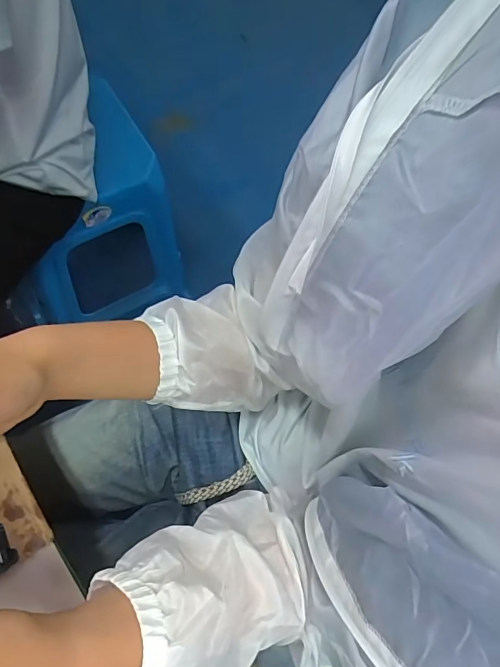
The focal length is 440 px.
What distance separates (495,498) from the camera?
225mm

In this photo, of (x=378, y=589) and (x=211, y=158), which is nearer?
(x=378, y=589)

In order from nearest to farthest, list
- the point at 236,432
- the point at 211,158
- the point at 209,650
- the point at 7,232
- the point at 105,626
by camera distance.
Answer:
the point at 105,626, the point at 209,650, the point at 236,432, the point at 7,232, the point at 211,158

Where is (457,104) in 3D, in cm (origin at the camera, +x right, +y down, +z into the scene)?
(8.5, -9.2, 21.2)

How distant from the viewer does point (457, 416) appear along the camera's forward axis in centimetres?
25.0

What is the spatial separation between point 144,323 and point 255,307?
9.3 centimetres

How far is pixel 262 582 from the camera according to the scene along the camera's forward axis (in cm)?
29.7

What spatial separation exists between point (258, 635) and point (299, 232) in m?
0.272

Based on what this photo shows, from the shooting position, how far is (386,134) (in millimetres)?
226

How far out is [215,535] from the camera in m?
0.302

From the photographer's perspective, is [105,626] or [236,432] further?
[236,432]

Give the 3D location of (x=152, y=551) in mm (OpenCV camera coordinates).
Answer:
(-70, 156, 285)

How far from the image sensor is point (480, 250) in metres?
0.197

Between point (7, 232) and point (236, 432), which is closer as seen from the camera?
point (236, 432)

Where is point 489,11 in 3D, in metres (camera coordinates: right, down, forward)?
(0.097, -0.130, 0.218)

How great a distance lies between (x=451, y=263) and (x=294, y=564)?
243 millimetres

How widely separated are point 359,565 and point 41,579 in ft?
0.736

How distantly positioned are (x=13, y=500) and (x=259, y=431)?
9.42 inches

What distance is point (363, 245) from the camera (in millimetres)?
241

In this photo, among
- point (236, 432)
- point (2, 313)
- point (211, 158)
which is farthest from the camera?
point (211, 158)

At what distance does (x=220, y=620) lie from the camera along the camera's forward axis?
252mm

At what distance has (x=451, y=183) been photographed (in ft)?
0.695

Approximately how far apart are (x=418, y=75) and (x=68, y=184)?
55.0 centimetres
